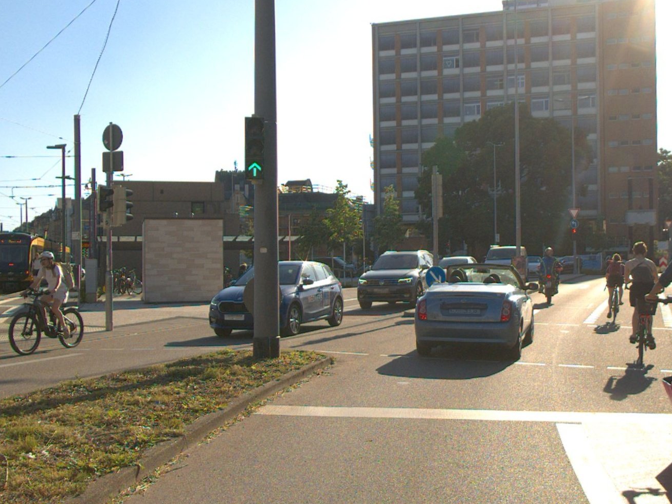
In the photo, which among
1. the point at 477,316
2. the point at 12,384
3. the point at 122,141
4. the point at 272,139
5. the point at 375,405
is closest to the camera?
the point at 375,405

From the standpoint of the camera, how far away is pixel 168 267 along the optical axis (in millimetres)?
29179

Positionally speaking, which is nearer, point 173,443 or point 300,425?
point 173,443

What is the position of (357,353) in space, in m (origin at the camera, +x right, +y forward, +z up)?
(0.34, 13.15, -1.54)

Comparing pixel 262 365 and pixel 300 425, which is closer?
pixel 300 425

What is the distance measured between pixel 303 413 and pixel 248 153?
4.13 meters

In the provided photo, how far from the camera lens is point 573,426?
764 centimetres

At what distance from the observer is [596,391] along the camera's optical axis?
961 centimetres

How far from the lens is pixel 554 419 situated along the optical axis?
7.94 m

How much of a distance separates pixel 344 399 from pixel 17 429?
138 inches

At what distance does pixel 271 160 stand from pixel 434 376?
139 inches

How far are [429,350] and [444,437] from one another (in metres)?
6.00

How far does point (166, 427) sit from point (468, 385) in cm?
422

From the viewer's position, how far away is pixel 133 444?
630 centimetres

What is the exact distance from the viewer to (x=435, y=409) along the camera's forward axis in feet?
27.8

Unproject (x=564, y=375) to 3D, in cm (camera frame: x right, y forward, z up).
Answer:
(301, 1084, -155)

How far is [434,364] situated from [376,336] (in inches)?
165

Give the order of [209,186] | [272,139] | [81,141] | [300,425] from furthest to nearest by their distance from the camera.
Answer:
[209,186]
[81,141]
[272,139]
[300,425]

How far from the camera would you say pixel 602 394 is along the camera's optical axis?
9450 mm

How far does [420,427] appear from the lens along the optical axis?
295 inches

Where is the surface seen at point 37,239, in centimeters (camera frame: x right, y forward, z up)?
(-1829, 5147, 75)

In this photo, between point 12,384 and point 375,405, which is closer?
point 375,405

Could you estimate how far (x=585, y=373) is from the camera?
36.5 ft
